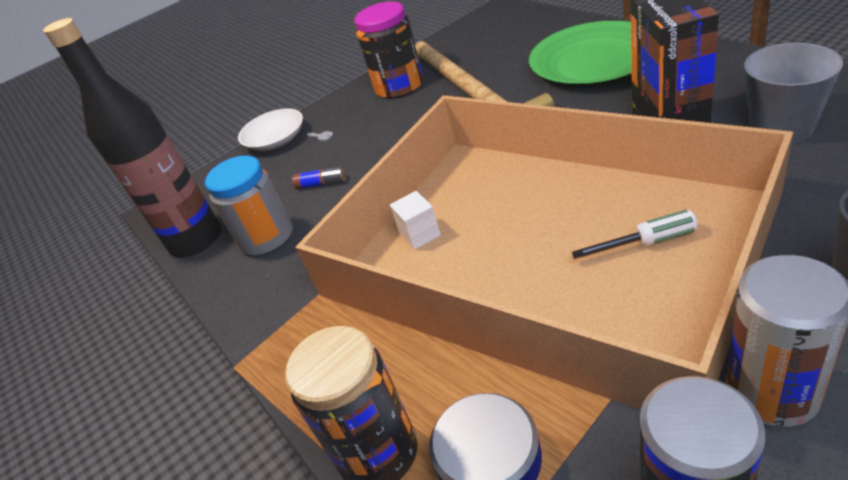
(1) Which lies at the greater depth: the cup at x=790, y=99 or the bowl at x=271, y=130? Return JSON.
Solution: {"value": "bowl"}
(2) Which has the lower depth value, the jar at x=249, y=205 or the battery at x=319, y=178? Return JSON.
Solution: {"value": "jar"}
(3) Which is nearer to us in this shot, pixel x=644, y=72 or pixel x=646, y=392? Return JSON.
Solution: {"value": "pixel x=646, y=392"}
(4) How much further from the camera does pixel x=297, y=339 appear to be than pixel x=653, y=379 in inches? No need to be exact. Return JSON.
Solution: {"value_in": 7}
